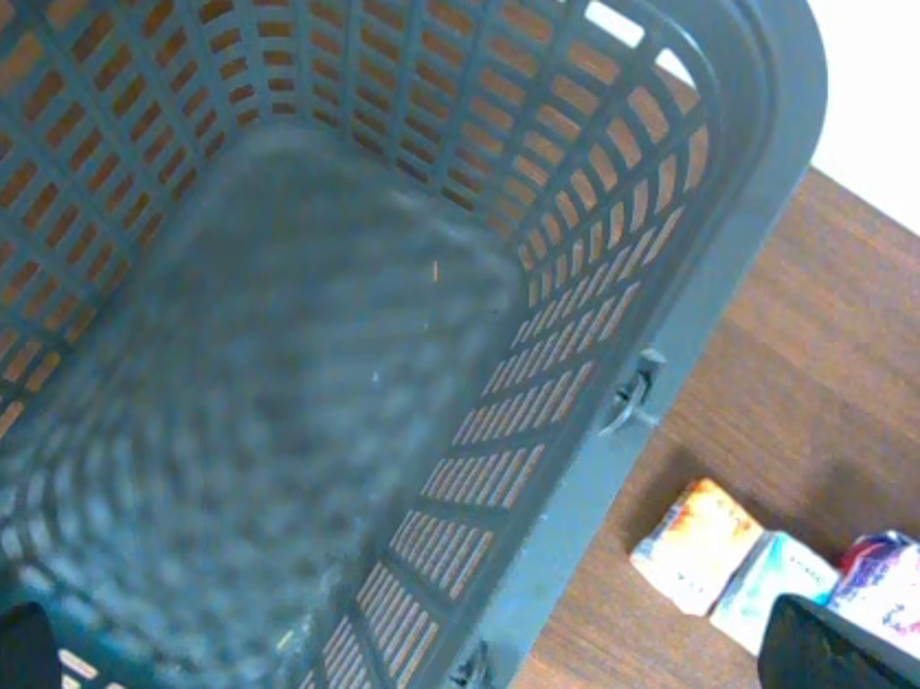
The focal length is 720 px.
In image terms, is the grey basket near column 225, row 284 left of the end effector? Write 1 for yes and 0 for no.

1

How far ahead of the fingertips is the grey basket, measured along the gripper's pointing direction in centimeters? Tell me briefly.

Approximately 38.2 cm.

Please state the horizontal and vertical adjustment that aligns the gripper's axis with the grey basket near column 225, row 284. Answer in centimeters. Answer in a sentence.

Move 12.5 cm left and 7.4 cm down.

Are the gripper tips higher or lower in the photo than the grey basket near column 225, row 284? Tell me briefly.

The gripper tips are lower in the photo.

